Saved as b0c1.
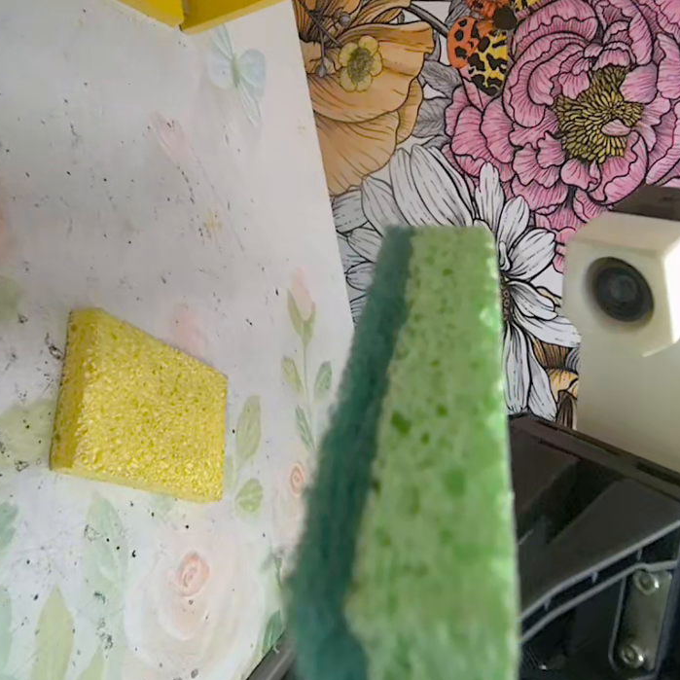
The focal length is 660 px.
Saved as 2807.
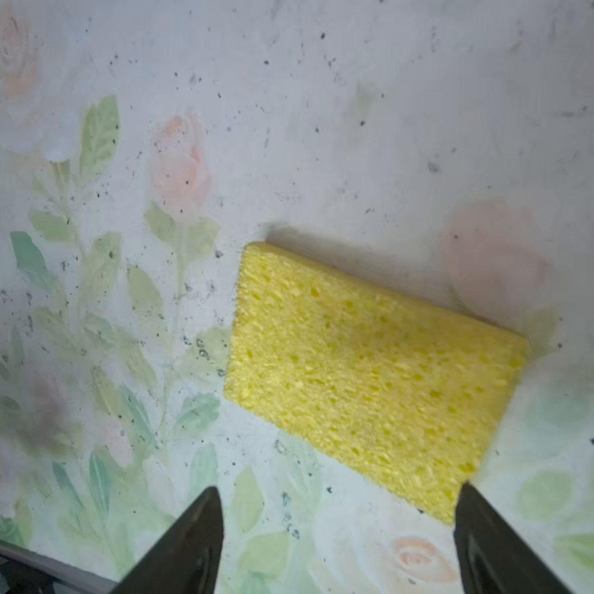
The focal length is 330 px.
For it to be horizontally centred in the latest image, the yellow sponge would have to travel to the left.
